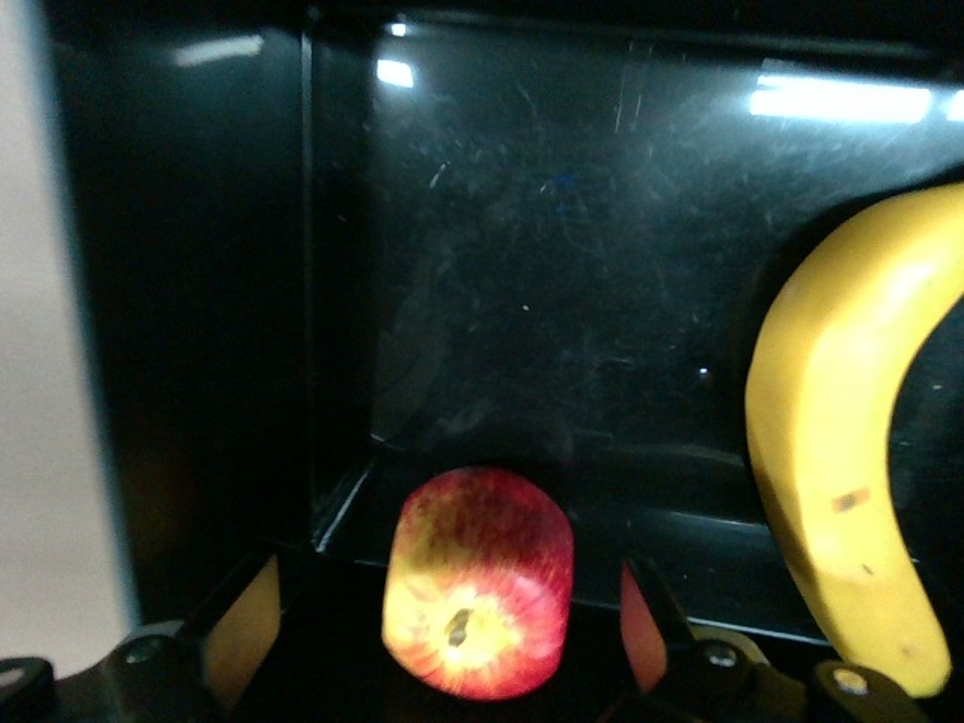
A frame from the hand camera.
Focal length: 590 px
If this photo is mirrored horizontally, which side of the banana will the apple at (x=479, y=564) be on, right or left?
right
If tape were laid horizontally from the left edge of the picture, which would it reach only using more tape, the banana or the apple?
the banana
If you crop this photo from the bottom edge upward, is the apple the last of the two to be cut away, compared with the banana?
no
